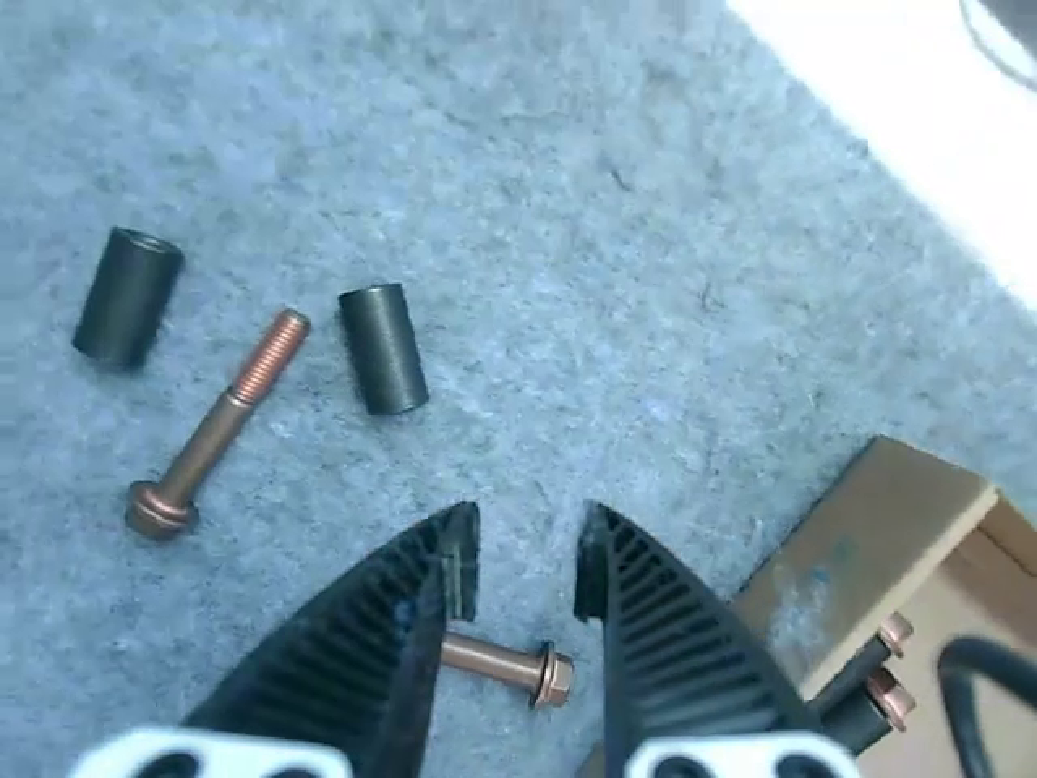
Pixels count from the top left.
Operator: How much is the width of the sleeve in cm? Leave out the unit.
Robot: 1.9
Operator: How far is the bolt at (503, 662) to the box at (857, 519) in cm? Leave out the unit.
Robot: 11.1
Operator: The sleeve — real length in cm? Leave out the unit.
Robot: 3.5
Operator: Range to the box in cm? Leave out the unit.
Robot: 20.6
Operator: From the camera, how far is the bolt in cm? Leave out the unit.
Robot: 22.1
